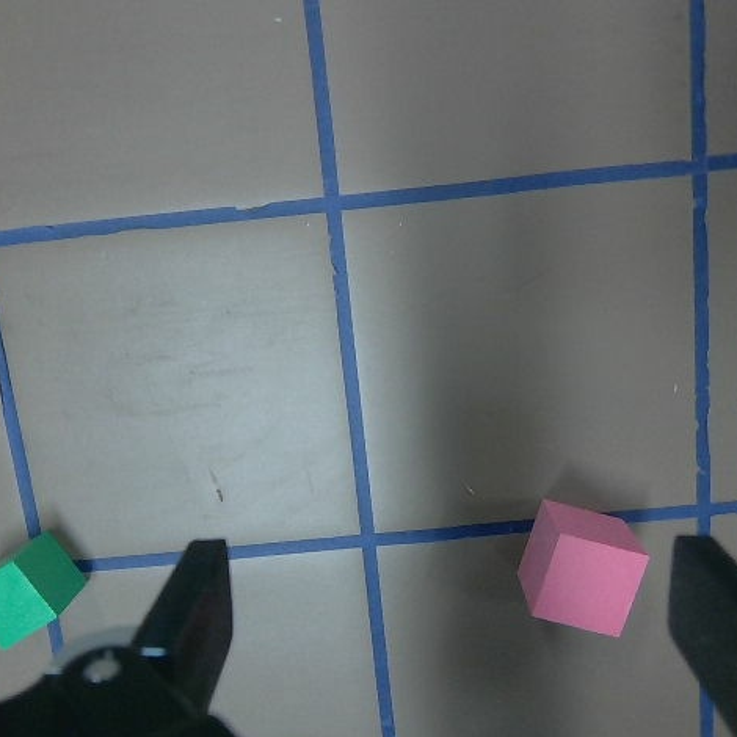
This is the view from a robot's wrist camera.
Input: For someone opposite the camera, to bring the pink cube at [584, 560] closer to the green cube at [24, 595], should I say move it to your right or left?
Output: Right.
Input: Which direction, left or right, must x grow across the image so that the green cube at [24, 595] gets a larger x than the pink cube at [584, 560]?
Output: Left.
